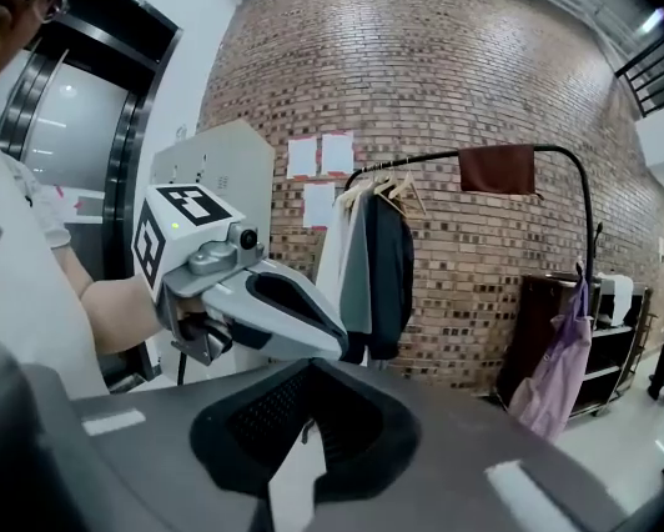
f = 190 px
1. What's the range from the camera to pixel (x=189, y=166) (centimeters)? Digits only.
89.5
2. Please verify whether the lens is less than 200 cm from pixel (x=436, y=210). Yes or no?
yes
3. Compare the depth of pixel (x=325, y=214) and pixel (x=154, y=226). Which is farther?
pixel (x=325, y=214)
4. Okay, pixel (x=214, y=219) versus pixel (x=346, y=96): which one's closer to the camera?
pixel (x=214, y=219)
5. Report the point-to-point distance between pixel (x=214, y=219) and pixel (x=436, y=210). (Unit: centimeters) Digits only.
123.9
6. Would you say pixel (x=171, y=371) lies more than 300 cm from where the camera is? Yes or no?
no
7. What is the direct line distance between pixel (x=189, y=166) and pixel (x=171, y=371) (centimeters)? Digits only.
155.4
